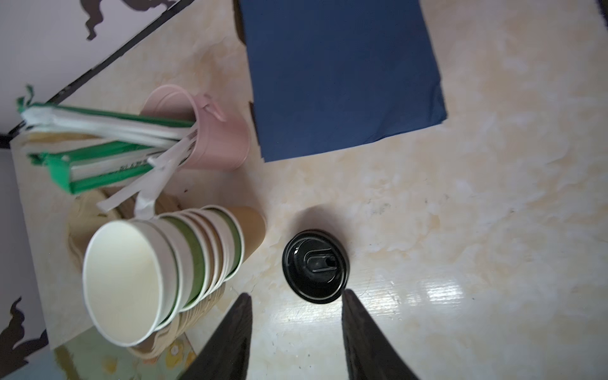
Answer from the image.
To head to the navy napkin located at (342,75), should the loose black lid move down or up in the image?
Up.
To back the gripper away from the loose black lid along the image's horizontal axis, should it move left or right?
Left.
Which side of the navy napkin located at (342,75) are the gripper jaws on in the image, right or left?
Left.
